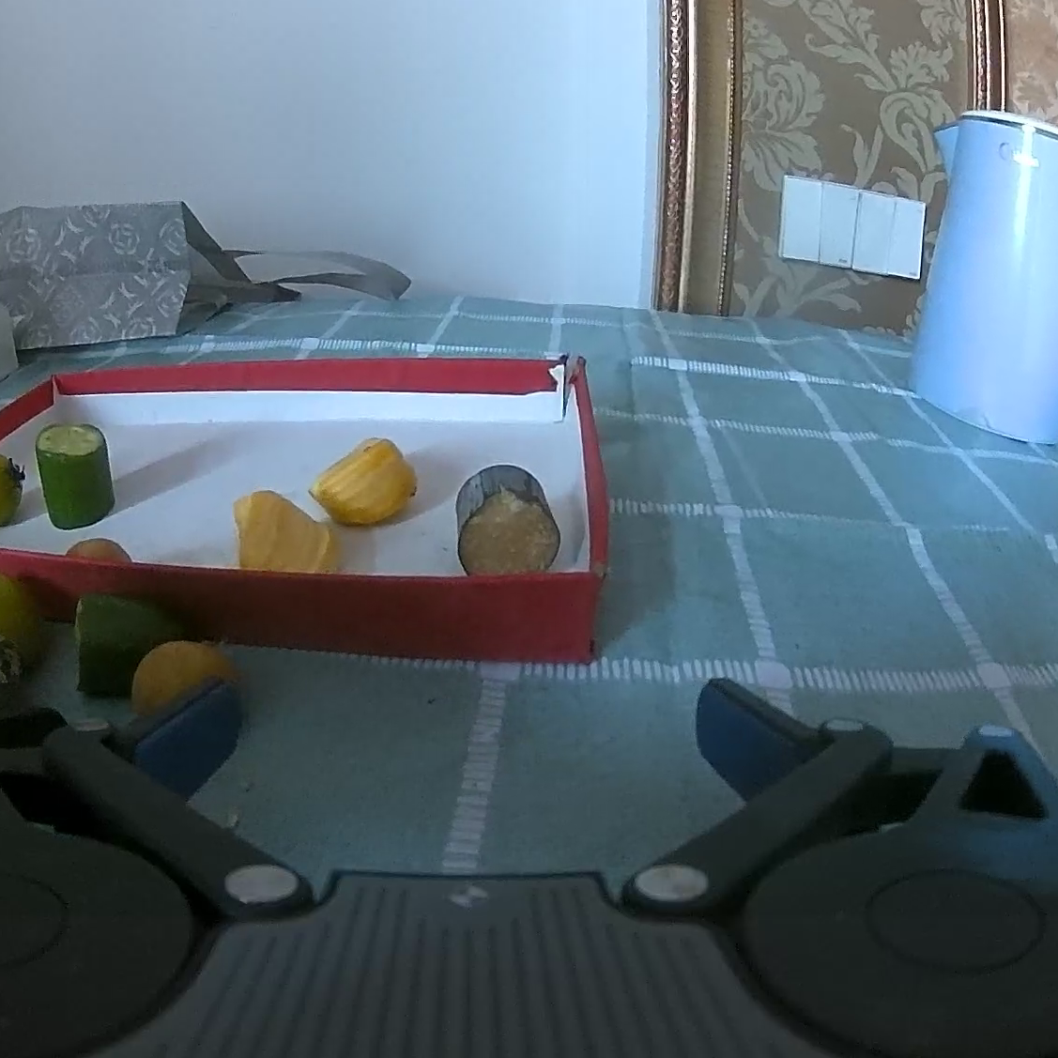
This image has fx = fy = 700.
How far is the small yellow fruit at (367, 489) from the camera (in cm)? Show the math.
Real size ≈ 3.1 cm
Edge pixels: (343, 457), (389, 517)
Size in the image = sqrt((389 - 343)^2 + (517 - 457)^2) = 76 px
Depth = focal length * real size / size in the image = 700 * 3.1 / 76 = 28.6 cm
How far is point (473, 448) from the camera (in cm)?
34.1
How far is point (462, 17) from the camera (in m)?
0.65
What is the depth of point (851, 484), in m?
0.32
